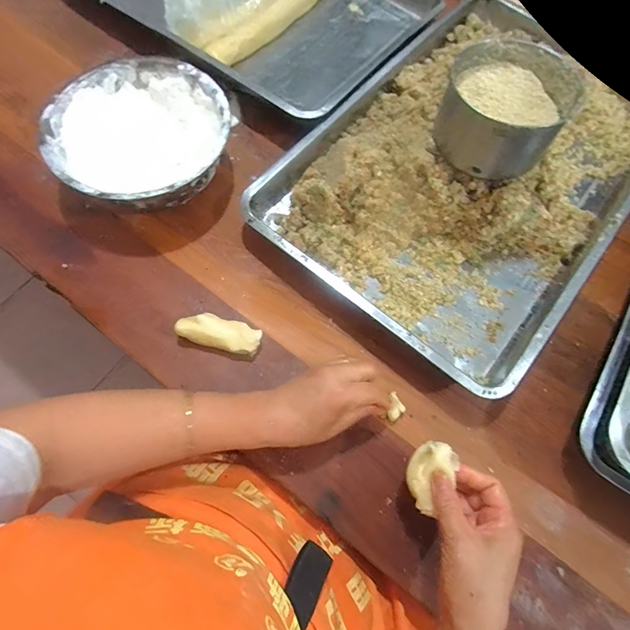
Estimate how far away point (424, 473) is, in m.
0.35
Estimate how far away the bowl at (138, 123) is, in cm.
49.9
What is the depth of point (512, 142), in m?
0.41
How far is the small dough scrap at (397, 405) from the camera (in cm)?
43.5
